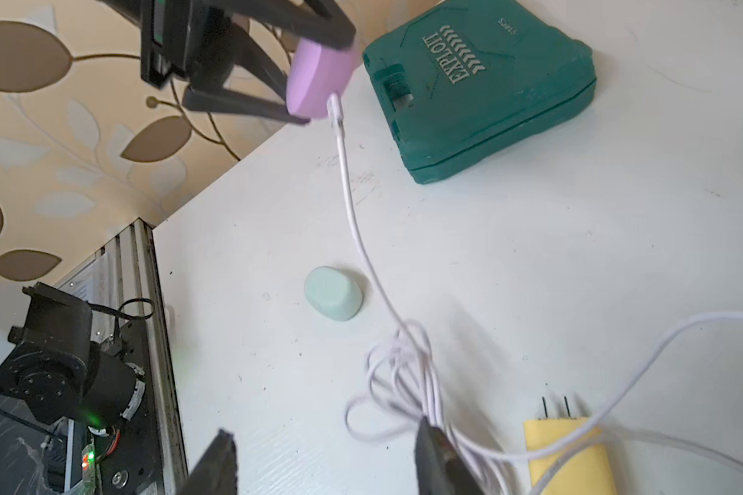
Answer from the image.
If the goal is to get the yellow two-pin wall adapter nearer the photo's vertical midline, should I tap its right or left side?
Answer:
right
If this image were displayed normally, would the yellow two-pin wall adapter show up on the left or right half?
Answer:
right
